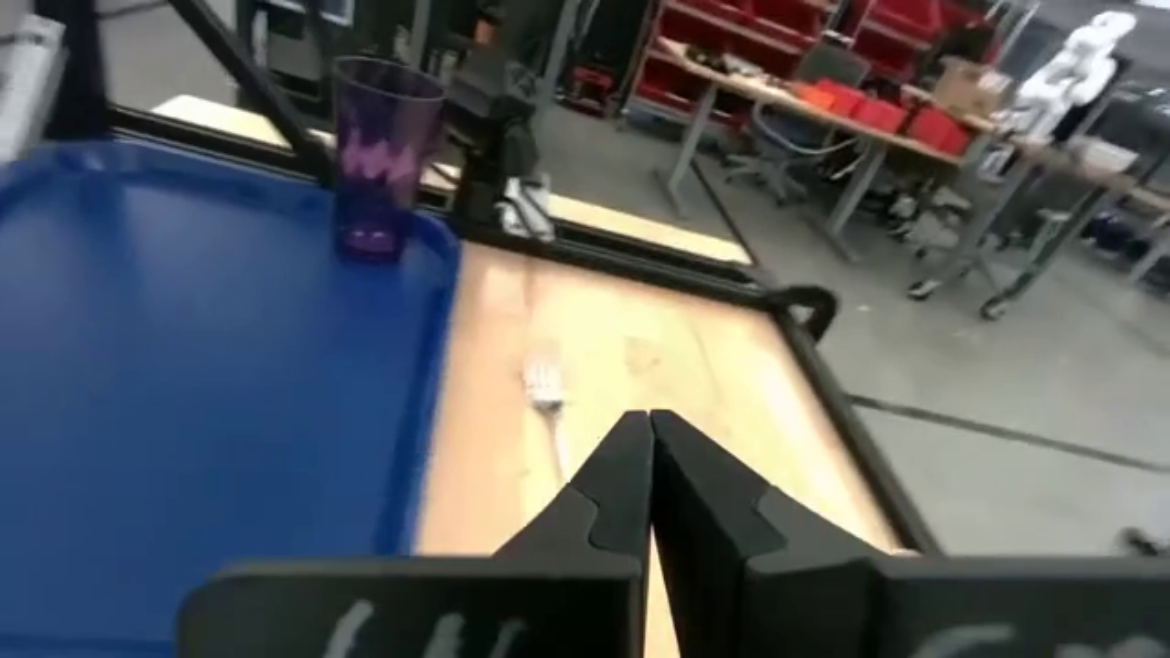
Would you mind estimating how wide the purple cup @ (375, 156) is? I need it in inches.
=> 2.9 inches.
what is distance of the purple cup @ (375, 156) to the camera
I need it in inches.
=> 18.4 inches.
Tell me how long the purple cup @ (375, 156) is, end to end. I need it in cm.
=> 16.5 centimetres.
